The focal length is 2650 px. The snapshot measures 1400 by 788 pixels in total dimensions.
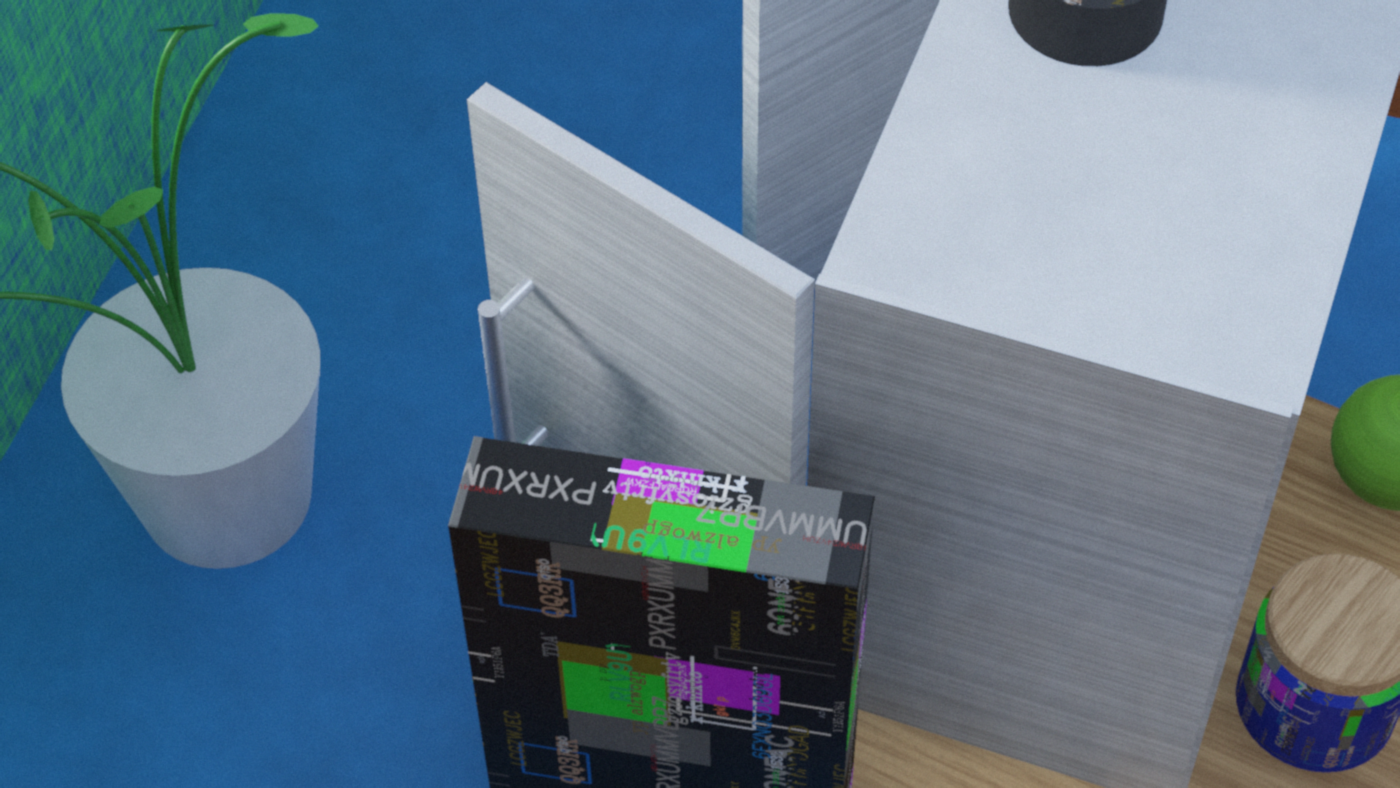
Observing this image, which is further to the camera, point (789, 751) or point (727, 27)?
point (727, 27)

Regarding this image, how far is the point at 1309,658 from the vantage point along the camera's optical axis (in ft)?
4.58

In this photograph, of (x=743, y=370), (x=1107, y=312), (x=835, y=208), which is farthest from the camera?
(x=835, y=208)

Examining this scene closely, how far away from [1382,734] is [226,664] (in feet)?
2.12

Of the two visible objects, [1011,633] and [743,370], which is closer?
[743,370]

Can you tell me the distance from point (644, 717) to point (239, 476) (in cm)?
27.8

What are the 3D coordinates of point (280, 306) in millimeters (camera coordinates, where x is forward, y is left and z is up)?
(1501, 237, 50)

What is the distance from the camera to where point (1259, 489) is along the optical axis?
3.936 feet

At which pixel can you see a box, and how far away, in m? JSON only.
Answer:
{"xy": [658, 622], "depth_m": 1.261}

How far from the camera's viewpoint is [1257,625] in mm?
1430

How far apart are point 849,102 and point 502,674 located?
1.372 ft

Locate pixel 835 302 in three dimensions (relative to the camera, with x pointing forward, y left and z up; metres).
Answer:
(1.203, -0.061, 0.042)

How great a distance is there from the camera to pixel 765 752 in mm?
1346

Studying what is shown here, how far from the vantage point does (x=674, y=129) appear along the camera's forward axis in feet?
5.73

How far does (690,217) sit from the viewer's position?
4.006ft

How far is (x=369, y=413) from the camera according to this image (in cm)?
161.5

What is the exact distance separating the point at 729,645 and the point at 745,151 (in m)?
0.37

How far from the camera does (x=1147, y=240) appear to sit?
1210 millimetres
